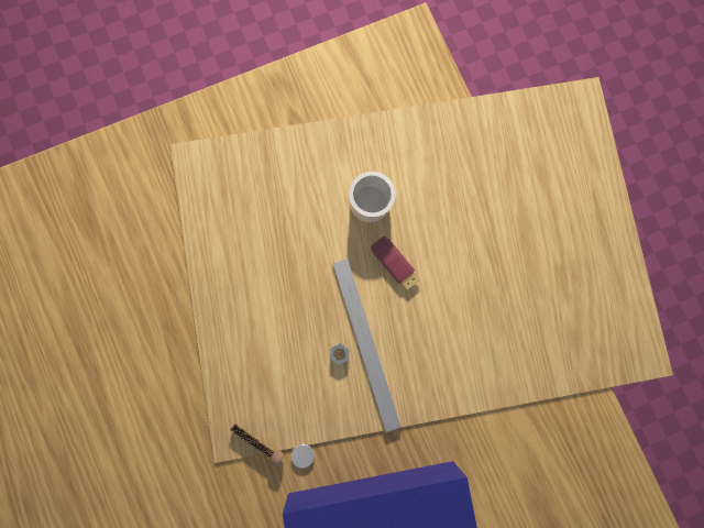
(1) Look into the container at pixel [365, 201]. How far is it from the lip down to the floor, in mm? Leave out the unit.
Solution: 28
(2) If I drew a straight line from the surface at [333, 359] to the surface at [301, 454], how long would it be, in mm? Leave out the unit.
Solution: 85
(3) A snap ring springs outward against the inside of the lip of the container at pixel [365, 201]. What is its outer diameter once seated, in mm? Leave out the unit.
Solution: 33
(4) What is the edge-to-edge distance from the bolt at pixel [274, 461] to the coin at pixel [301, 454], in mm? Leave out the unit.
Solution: 6
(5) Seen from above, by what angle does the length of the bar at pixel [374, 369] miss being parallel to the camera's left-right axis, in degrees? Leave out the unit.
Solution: 72
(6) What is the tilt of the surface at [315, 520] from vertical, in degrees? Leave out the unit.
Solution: 90
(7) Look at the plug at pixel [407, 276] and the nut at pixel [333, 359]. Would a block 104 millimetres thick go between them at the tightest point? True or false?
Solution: False
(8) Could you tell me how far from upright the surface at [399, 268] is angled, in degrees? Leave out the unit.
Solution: 89
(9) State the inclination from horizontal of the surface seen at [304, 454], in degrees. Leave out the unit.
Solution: 0
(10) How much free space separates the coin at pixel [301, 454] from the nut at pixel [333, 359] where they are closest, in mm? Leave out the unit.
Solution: 73
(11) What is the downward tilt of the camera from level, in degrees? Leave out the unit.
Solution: 83
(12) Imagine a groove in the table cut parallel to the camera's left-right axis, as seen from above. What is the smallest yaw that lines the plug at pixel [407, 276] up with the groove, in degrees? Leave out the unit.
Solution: 51
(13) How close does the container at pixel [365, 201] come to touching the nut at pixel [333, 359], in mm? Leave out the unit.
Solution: 111
